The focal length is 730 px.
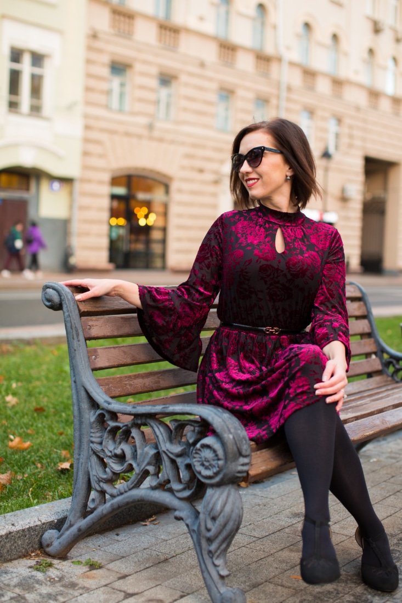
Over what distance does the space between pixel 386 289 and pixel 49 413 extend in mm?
20568

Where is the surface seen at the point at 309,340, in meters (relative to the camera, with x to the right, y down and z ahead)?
(0.41, 0.15, 2.77)

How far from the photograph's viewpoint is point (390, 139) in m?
32.8

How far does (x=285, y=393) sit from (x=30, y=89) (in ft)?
64.8

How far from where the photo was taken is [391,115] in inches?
1282

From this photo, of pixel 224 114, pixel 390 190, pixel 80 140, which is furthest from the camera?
pixel 390 190

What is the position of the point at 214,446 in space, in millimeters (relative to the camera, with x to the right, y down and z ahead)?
(39, 429, 2156)

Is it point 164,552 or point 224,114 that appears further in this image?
point 224,114

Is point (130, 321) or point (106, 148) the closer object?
point (130, 321)

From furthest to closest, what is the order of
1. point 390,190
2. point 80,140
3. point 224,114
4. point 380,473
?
point 390,190, point 224,114, point 80,140, point 380,473

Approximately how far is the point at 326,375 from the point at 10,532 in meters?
1.31

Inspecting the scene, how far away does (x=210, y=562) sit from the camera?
2.21m

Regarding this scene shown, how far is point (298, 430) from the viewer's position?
7.63 ft

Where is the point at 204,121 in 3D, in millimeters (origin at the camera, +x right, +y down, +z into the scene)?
(109, -5973, 24266)

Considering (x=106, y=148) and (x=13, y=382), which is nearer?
(x=13, y=382)

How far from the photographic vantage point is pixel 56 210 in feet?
70.0

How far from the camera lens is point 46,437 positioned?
4.35 m

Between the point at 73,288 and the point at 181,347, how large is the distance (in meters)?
0.48

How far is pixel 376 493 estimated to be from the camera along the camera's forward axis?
369 centimetres

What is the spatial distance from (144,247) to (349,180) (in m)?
10.8

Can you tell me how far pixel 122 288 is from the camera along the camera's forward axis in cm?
279

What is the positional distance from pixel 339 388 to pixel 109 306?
101cm

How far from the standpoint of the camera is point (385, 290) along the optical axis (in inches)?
919
